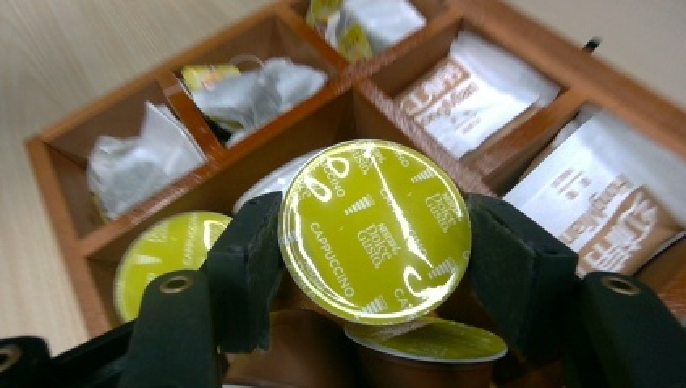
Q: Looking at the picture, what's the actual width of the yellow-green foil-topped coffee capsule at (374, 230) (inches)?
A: Around 1.8 in.
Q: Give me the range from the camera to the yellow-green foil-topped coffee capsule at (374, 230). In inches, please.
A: Around 3.3 in.
